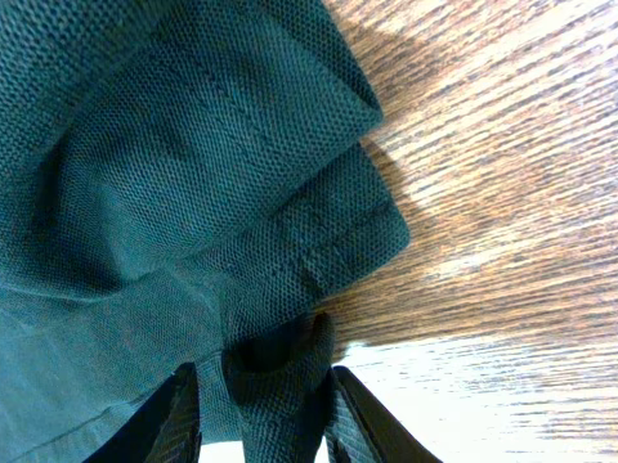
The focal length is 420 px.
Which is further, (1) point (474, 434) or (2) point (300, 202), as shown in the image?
(1) point (474, 434)

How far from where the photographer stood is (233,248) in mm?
87

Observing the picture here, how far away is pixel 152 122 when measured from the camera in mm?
80

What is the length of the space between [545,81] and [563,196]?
0.020 metres

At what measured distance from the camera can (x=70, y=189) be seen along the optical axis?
0.091 metres

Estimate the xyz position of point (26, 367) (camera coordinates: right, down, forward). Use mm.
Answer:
(-119, 57, 164)

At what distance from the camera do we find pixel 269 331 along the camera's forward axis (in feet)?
0.285

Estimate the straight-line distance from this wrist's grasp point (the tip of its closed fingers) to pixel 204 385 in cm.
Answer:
3.2

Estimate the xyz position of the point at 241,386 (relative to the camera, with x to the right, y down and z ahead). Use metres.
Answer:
(-0.014, 0.032, 0.086)

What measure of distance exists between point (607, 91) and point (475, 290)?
4.1 centimetres

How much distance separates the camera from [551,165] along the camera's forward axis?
75 mm

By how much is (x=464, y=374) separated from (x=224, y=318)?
0.181 ft

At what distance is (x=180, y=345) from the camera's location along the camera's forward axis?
11.6 cm

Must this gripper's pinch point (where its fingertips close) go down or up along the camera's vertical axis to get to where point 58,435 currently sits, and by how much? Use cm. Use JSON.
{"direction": "down", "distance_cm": 5.7}

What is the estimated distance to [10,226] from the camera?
0.089m

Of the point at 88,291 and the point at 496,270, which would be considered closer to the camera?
the point at 496,270

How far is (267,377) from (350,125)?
2.06 inches

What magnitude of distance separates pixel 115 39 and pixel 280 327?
62 millimetres

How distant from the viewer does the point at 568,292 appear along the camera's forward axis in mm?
82

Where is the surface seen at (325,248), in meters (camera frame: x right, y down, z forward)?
(0.003, 0.003, 0.081)

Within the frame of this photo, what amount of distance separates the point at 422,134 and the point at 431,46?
0.015m

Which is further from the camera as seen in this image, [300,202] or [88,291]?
[88,291]

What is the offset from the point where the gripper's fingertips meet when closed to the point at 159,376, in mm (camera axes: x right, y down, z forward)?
(-37, 10, 30)

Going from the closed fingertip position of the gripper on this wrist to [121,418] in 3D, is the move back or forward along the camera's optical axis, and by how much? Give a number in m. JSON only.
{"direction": "forward", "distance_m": 0.050}

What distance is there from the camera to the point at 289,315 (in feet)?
0.277
